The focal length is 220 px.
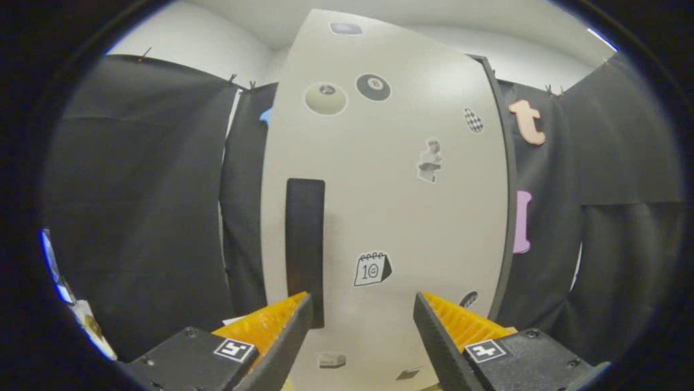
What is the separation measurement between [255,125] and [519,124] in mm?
1348

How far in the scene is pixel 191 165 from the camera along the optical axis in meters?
0.882

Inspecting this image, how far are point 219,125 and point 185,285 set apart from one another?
3.143 feet

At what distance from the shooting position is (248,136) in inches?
42.71

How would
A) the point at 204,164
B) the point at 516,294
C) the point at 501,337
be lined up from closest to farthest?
the point at 501,337 → the point at 516,294 → the point at 204,164

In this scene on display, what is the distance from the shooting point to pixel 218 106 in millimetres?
1002

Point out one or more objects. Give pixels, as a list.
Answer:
- handle [305, 248]
- shoe cabinet door [388, 208]
- calendar sticker [371, 269]

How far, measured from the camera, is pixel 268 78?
52.76 inches

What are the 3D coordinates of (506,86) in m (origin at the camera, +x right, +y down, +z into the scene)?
(0.816, -0.704, 0.800)

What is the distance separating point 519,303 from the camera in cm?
67.8

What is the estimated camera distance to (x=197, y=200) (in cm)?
91.0

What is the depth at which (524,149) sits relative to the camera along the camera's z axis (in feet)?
2.483

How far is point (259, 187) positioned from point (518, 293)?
1372 millimetres

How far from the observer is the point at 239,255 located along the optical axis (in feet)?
3.268

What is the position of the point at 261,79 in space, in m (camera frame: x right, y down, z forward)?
(-0.628, -0.982, 1.313)

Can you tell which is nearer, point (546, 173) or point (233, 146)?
point (546, 173)

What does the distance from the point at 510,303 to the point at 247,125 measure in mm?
1718

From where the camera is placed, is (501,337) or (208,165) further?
(208,165)
